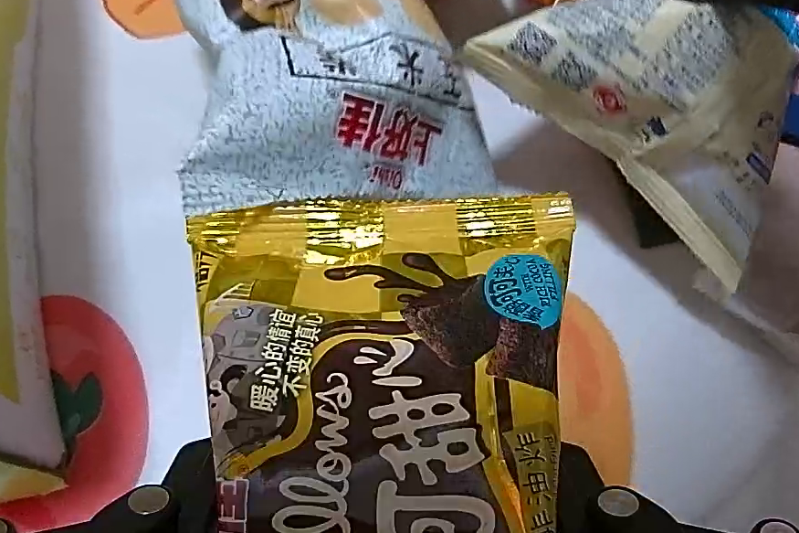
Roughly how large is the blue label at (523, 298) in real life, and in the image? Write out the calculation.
Real size ≈ 1.1 cm
Edges: (523, 254), (523, 322)
Size in the image = 322 − 254 = 68 px
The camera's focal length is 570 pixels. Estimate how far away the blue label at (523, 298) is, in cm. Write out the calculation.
Distance from the camera = focal length × real size ÷ size in the image = 570 × 1.1 ÷ 68 = 9.2 cm
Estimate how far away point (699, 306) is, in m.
0.190
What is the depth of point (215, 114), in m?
0.124
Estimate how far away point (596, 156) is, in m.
0.214
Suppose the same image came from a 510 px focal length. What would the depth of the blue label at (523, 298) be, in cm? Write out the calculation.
Distance from the camera = focal length × real size ÷ size in the image = 510 × 1.1 ÷ 68 = 8.2 cm
